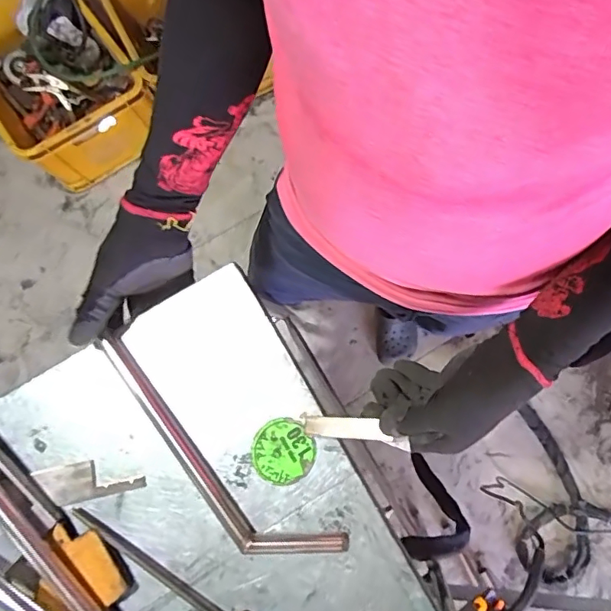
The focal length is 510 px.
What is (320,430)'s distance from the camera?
543 millimetres

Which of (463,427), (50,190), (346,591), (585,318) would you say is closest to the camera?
(585,318)

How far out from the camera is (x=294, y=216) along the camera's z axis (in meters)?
0.566

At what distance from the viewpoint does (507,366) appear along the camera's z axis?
0.432 meters

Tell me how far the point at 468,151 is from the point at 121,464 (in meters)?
0.491

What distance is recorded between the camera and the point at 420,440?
481mm

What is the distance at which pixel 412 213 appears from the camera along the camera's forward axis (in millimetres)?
342

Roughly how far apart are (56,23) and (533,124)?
1.655 metres

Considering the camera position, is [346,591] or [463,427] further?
[346,591]

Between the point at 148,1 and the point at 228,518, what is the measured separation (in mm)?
1567

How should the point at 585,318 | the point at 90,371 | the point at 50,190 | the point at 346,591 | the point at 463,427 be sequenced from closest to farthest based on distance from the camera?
the point at 585,318 → the point at 463,427 → the point at 346,591 → the point at 90,371 → the point at 50,190

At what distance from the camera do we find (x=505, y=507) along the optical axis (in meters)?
1.362

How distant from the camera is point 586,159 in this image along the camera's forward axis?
238 millimetres

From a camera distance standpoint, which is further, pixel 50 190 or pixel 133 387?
pixel 50 190

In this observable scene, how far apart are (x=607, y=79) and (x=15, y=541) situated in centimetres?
64.3

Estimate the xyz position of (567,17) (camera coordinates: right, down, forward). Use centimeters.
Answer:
(10.4, -11.4, 18.5)

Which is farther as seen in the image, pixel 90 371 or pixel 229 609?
pixel 90 371

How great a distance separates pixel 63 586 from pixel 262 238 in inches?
17.99

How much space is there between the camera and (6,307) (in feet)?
5.182

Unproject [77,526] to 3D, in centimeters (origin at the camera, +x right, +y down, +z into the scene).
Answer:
(-22.4, 22.0, 56.6)

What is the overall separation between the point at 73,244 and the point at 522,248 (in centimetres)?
147.9

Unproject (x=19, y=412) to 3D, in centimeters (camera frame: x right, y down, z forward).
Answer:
(-29.9, 11.2, 60.0)

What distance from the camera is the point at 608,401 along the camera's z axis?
4.482 ft
